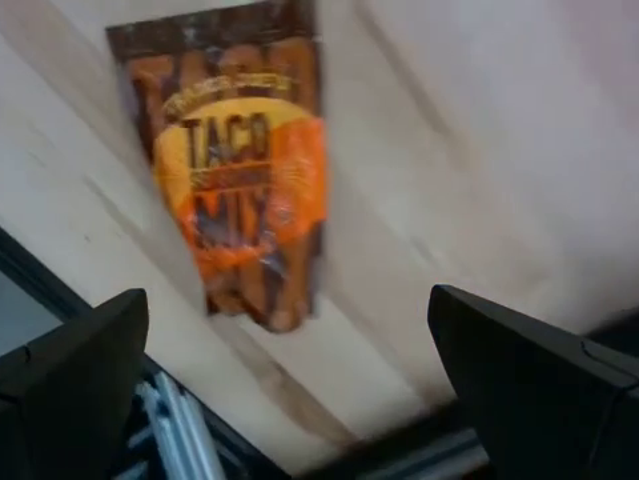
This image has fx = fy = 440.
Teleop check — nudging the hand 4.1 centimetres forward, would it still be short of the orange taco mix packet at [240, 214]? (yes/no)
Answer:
Yes.
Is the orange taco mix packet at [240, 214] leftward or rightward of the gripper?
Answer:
Left.
